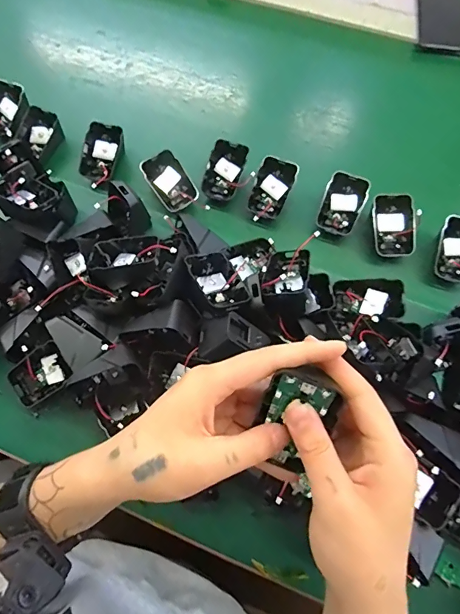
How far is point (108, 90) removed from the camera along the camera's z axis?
0.573 metres

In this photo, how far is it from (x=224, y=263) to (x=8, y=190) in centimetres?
25.5

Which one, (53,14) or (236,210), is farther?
(53,14)

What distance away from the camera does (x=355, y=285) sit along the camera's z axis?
1.465 ft

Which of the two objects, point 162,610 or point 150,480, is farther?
point 162,610

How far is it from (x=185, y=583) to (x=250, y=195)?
0.420 metres

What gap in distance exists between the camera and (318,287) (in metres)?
0.430

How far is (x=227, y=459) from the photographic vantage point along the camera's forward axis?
24.0cm

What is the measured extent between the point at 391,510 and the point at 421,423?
176mm

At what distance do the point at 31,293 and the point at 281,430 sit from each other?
0.969 feet

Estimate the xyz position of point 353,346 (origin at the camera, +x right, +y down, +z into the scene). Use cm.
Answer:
(11.3, 3.6, 39.4)

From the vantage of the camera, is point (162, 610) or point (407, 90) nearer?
point (162, 610)

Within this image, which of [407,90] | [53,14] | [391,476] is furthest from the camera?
[53,14]

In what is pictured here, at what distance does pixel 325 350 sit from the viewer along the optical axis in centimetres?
24.8

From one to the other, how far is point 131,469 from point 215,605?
27.3cm

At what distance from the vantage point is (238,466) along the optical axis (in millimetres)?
242

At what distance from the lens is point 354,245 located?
505mm

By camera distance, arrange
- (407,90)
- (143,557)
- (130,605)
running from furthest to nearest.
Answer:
(407,90)
(143,557)
(130,605)

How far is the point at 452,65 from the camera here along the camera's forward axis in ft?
1.997

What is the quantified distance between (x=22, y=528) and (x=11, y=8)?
3.068ft

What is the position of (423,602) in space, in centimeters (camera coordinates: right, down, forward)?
(16.7, 25.5, 38.0)

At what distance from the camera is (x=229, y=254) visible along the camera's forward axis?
44.8 centimetres

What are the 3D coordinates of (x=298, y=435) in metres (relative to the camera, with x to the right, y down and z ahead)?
(0.039, 0.074, 0.248)
